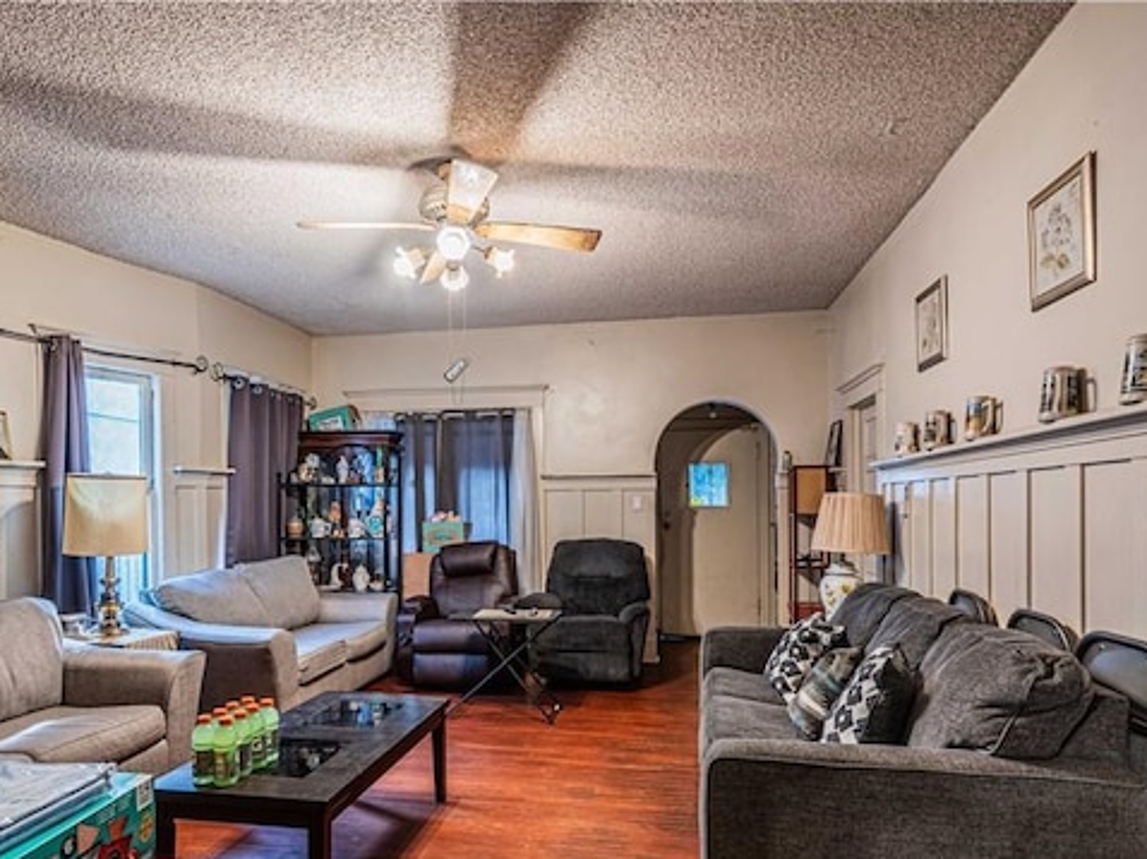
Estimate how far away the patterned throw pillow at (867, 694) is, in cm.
213.1
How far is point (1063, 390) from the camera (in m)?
2.031
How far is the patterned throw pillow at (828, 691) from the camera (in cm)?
257.8
